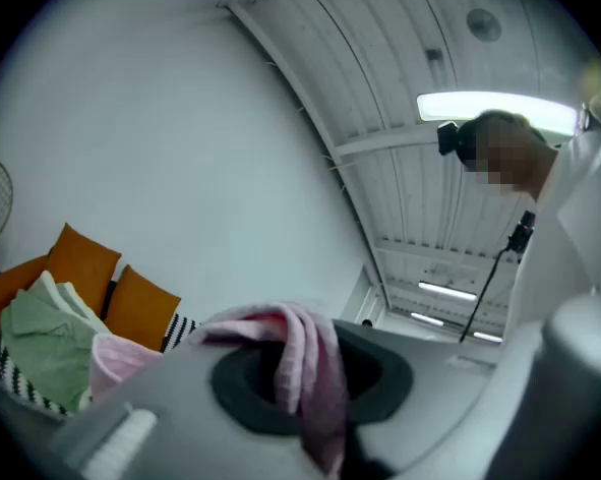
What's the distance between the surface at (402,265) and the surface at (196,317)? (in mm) 4230 millimetres
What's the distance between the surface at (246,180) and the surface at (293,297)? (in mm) 1439 millimetres
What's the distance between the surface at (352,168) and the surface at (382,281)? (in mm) 3649 millimetres
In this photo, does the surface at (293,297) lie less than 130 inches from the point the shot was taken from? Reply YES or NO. YES
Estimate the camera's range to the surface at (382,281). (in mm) 4256 millimetres
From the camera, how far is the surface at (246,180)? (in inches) 50.9 inches
